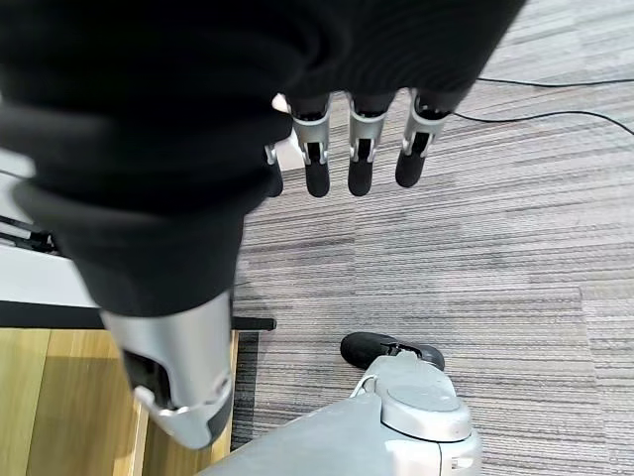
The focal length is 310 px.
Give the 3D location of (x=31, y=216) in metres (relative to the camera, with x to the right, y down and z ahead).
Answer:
(-0.042, -0.006, 0.047)

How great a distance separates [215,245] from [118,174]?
0.75 inches

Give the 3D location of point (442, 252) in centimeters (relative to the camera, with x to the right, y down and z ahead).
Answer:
(25.3, -0.3, 55.8)

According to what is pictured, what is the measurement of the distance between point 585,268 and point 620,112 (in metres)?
0.285

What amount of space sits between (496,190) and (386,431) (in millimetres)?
518

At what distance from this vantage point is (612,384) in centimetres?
43.5

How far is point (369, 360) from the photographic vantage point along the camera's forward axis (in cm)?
53.7

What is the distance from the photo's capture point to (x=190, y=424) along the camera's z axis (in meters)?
0.080

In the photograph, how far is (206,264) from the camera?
2.24 inches

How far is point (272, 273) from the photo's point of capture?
67.2cm

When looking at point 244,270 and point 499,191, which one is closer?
point 499,191

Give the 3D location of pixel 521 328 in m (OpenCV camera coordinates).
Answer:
(0.349, 0.119, 0.491)

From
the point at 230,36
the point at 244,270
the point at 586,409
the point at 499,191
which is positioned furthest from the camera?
the point at 244,270

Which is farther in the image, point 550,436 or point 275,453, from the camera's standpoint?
point 550,436

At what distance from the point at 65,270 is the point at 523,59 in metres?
0.919

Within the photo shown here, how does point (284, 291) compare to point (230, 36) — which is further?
point (284, 291)

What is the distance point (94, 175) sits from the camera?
0.139 ft

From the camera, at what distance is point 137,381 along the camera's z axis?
0.068 m

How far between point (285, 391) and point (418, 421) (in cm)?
43.6

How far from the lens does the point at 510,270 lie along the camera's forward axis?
1.691 feet

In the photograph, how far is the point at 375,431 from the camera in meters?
0.187

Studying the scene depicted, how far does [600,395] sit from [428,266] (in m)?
0.299

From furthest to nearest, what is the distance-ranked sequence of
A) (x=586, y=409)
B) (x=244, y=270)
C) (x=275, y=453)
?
(x=244, y=270)
(x=586, y=409)
(x=275, y=453)
